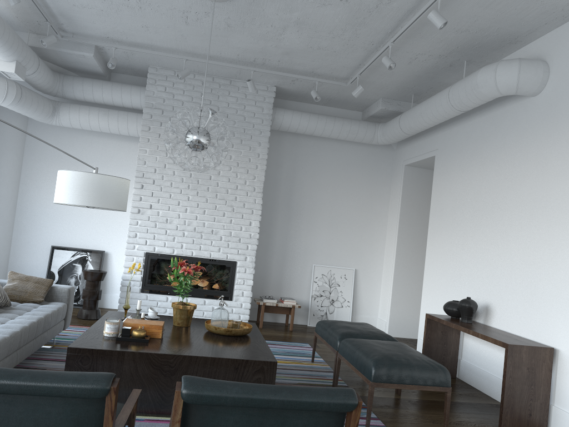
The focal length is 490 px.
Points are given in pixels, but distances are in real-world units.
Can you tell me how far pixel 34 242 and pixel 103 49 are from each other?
269cm

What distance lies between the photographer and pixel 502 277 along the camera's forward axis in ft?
14.7

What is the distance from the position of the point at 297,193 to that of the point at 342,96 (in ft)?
4.96

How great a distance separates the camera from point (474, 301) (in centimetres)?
458

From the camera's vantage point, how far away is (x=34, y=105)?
5.82 m

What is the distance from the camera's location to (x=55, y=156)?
6654 mm

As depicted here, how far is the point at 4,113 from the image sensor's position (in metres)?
6.32

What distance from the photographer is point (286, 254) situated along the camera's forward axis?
7139mm

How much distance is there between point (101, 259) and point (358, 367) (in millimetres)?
4319

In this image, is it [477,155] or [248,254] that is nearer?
[477,155]

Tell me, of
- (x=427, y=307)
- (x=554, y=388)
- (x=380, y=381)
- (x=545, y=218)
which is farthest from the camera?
(x=427, y=307)

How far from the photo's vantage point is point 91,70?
6376 millimetres

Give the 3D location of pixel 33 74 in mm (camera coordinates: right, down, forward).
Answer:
(-2829, -1566, 5544)

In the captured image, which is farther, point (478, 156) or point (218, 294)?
point (218, 294)

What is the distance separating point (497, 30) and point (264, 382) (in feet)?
11.6

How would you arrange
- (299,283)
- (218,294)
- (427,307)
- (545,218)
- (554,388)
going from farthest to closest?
(299,283) → (218,294) → (427,307) → (545,218) → (554,388)

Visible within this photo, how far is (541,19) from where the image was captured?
404 centimetres

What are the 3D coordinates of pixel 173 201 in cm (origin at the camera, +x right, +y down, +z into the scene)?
(-142, -15, 631)

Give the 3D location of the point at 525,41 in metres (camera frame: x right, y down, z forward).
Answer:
(2.19, -1.56, 4.48)

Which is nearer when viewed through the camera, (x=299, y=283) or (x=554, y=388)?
(x=554, y=388)

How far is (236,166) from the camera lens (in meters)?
6.47

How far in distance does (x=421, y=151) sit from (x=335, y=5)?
113 inches

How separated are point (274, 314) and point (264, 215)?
143 centimetres
